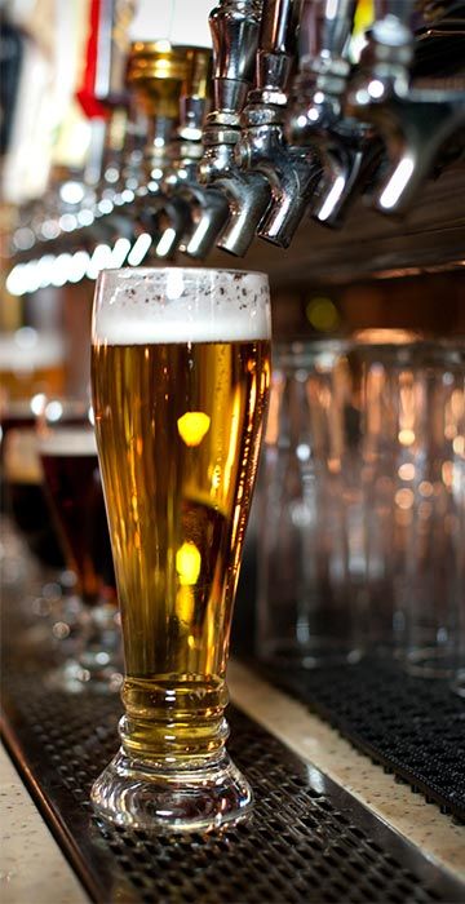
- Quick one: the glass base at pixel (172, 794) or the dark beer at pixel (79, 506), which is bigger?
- the dark beer
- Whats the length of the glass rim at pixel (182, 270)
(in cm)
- roughly 6.8 cm
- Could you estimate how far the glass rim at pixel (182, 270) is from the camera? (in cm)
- roughly 86.1 cm
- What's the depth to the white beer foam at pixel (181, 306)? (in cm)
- roughly 85.6 cm
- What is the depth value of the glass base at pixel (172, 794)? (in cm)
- roughly 87.5 cm
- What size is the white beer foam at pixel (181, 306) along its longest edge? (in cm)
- roughly 7.1 cm
